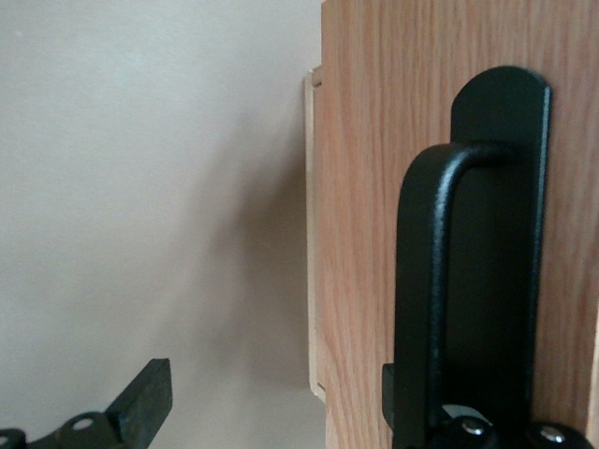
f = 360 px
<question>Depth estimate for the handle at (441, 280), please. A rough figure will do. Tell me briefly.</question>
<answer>About 4 in.</answer>
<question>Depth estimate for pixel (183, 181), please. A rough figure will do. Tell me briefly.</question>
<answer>Approximately 12 in.</answer>
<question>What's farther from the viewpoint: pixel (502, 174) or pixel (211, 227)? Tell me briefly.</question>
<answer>Farther: pixel (211, 227)</answer>
